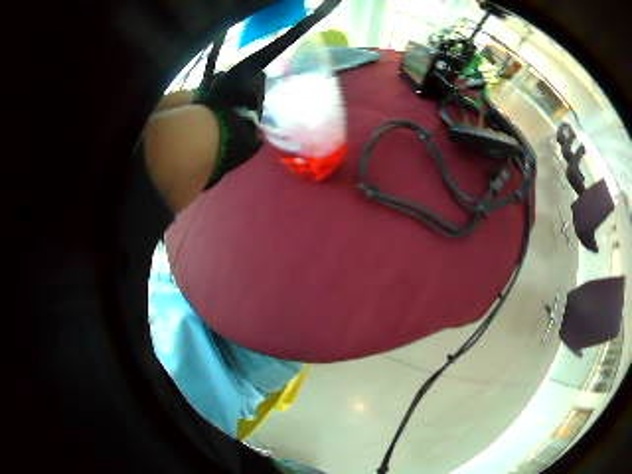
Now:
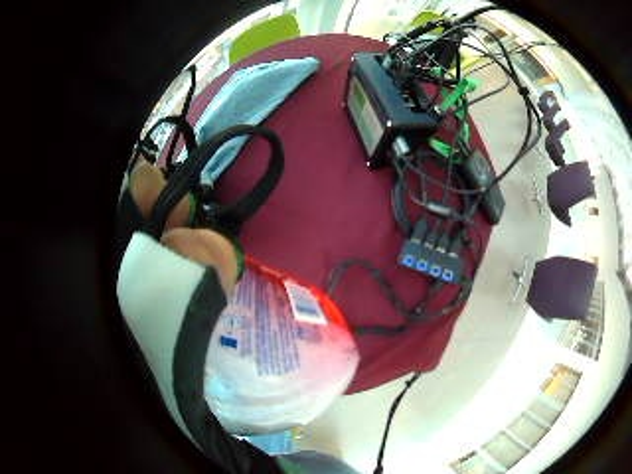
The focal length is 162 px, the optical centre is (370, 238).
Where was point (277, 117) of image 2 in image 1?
[354, 68]
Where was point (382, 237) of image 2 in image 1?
[437, 127]
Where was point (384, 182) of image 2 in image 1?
[434, 104]
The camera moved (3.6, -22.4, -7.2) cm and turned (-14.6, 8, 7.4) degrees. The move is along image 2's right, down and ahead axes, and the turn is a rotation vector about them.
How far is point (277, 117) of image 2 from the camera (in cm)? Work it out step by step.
Same point in image 1: (354, 68)
Lens distortion: too large to triangulate
Estimated depth ≈ 18.0 cm
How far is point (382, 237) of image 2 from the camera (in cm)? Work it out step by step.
Same point in image 1: (437, 127)
Lens distortion: too large to triangulate
Estimated depth ≈ 22.6 cm
